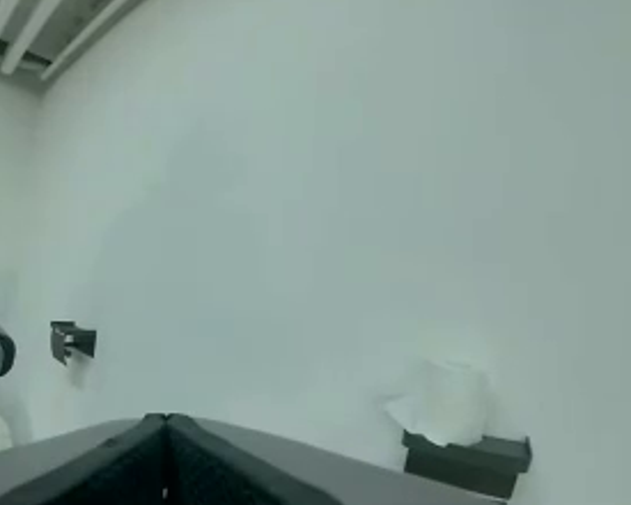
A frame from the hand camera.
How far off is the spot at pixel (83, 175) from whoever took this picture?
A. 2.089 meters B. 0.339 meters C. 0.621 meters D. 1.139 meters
D.
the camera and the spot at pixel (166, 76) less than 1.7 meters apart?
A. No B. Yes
B.
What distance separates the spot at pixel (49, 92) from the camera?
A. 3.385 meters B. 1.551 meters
B.
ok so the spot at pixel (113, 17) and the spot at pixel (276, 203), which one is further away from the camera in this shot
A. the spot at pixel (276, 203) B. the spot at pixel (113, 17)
B.
